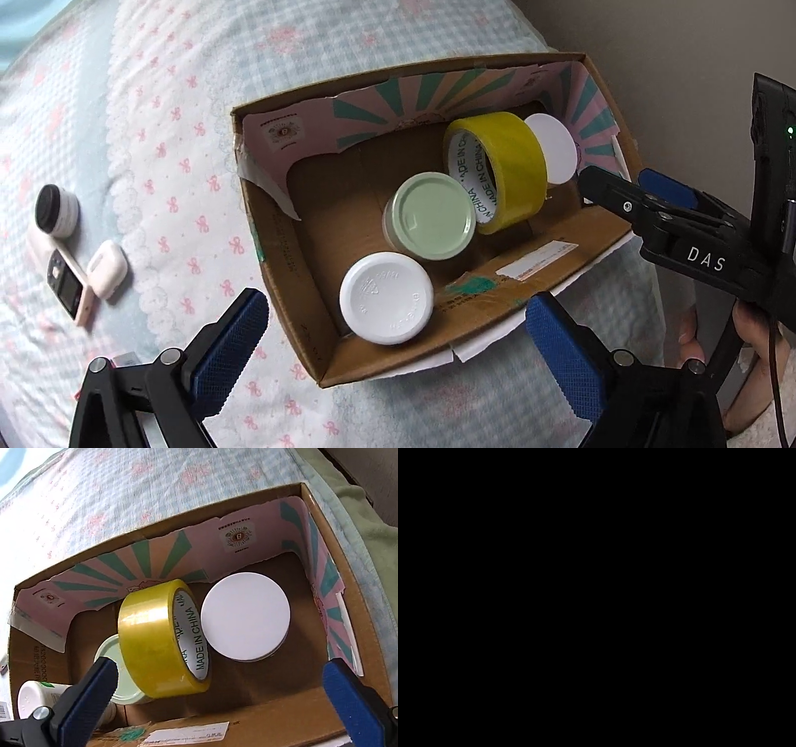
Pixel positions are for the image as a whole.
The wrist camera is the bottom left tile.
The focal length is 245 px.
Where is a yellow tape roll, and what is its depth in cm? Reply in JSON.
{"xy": [154, 642], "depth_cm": 15.5}
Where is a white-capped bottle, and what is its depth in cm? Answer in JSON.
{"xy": [33, 699], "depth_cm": 14.2}
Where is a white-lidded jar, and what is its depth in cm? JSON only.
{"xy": [245, 616], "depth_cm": 17.9}
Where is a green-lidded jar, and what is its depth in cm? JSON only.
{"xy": [107, 649], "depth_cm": 21.5}
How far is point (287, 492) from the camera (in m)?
0.17
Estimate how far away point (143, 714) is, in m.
0.22
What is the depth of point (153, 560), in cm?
20.9
